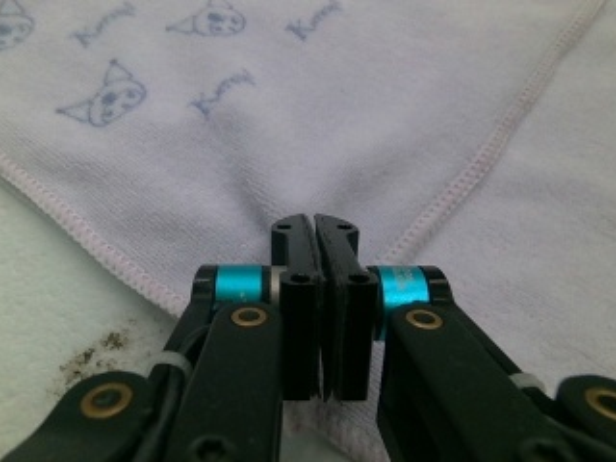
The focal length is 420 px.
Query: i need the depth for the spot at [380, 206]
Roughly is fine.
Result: 5in
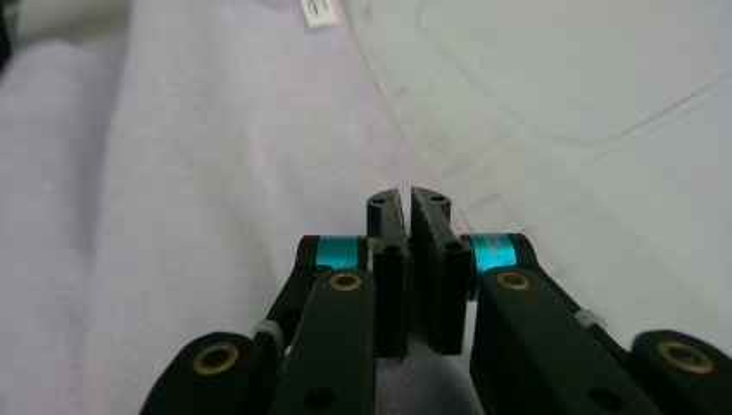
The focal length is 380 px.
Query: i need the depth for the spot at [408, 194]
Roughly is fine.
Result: 7in
